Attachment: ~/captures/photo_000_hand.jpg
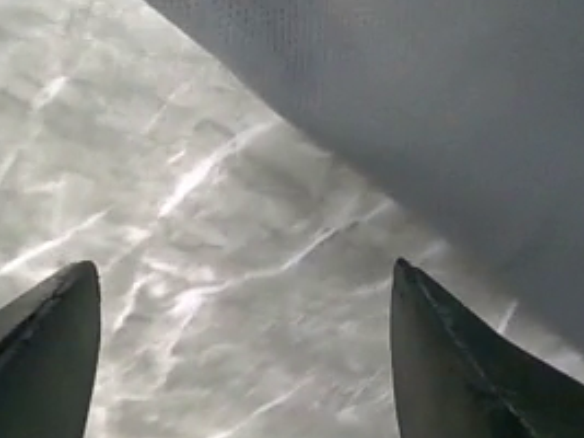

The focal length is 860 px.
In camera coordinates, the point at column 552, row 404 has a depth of 87 millimeters.
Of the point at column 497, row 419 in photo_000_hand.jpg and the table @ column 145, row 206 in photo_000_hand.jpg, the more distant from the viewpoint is the table @ column 145, row 206 in photo_000_hand.jpg.
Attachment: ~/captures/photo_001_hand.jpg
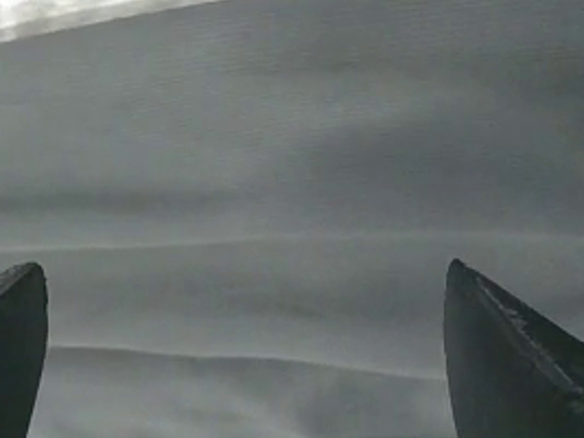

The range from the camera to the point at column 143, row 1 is 205 millimeters.
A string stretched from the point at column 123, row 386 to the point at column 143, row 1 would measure 116 millimeters.
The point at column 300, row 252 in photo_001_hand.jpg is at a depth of 218 millimeters.
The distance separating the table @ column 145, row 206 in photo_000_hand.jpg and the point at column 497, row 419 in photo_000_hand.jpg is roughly 128 millimeters.
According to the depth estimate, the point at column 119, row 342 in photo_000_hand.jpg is 217 millimeters from the camera.
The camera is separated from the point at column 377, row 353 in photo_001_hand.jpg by 222 millimeters.
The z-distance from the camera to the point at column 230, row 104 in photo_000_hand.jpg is 181 millimeters.
